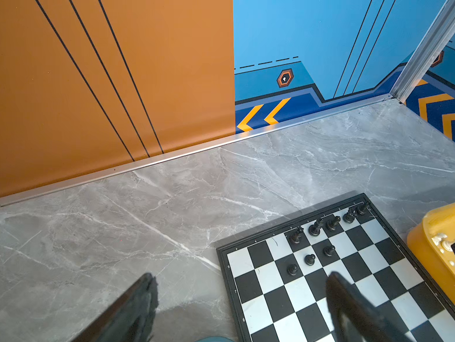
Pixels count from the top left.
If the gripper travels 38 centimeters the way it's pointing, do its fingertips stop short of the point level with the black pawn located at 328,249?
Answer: No
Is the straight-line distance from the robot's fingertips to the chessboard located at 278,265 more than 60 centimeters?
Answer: No
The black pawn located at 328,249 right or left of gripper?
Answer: Right
